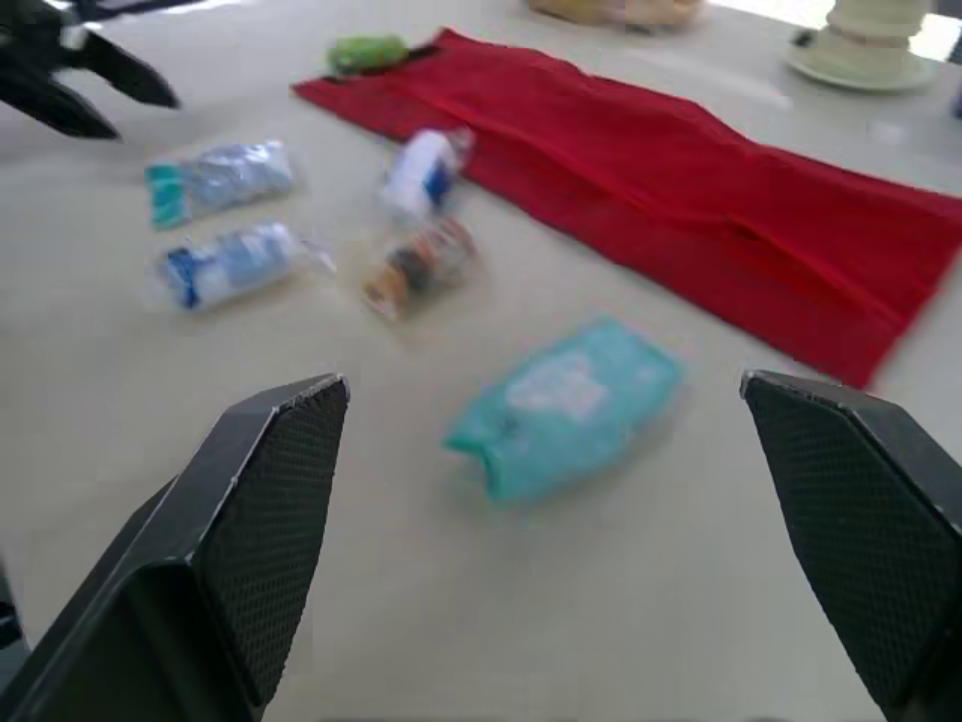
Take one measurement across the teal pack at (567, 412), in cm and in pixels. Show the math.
True size ~ 5.1 cm
Edges: (528, 361), (608, 465)
Size in the image = sqrt((608 - 528)**2 + (465 - 361)**2) = 131 px
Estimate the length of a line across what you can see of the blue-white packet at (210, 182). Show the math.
True size ~ 8.9 cm
Edges: (152, 198), (288, 163)
Size in the image = sqrt((288 - 152)**2 + (198 - 163)**2) = 140 px
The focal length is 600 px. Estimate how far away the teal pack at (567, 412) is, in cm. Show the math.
Distance = focal length * true size / size in the image = 600 * 5.1 / 131 = 23.4 cm
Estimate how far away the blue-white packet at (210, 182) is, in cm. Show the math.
Distance = focal length * true size / size in the image = 600 * 8.9 / 140 = 38.1 cm
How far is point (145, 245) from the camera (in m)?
0.343
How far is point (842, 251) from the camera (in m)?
0.327
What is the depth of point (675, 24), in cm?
63.9
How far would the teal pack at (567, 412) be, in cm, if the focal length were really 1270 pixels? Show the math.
Distance = focal length * true size / size in the image = 1270 * 5.1 / 131 = 49.4 cm
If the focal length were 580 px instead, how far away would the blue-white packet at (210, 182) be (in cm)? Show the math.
Distance = focal length * true size / size in the image = 580 * 8.9 / 140 = 36.9 cm
